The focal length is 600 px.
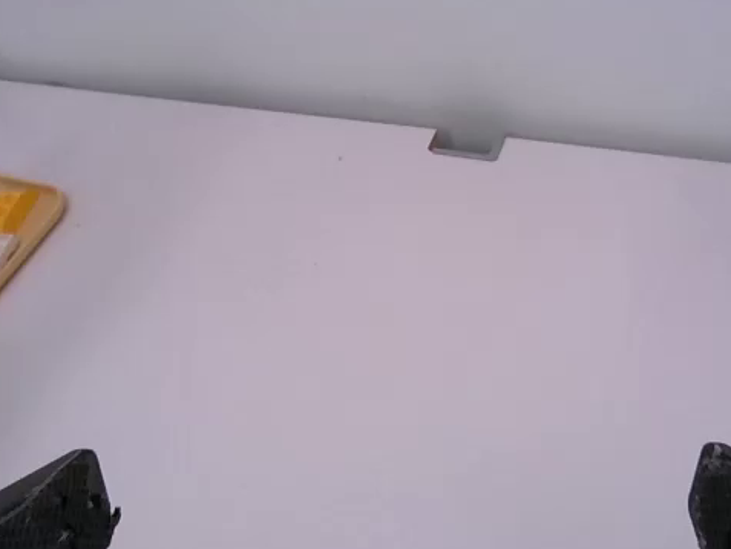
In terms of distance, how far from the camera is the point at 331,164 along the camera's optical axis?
1.836 feet

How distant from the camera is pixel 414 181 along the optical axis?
1.716 feet

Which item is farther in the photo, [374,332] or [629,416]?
[374,332]

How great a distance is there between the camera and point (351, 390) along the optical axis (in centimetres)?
41.8

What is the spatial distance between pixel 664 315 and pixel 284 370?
26.7cm

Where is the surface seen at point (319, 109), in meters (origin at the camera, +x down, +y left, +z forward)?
(-0.173, 0.048, 0.629)

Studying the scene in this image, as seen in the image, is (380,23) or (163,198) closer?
(380,23)

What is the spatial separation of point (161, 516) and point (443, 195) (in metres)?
0.317

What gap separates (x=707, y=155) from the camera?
482 millimetres

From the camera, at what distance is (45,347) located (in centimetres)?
51.0

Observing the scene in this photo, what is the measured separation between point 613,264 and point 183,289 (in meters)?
0.343

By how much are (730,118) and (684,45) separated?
0.076 m

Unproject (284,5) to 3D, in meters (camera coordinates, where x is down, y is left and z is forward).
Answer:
(-0.243, 0.073, 0.539)

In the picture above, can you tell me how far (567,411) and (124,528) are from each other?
0.968ft

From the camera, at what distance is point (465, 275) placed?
17.81 inches

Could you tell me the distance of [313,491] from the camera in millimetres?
384

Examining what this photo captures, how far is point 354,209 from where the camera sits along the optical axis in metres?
0.519

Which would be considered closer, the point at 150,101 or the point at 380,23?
the point at 380,23

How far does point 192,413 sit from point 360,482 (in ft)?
0.453

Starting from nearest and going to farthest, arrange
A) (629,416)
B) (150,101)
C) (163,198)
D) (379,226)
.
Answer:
(629,416), (379,226), (163,198), (150,101)

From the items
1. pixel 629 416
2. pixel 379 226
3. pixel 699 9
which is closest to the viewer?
pixel 629 416

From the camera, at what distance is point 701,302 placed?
0.393 m

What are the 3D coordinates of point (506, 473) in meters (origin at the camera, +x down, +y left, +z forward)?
(0.120, -0.085, 0.361)
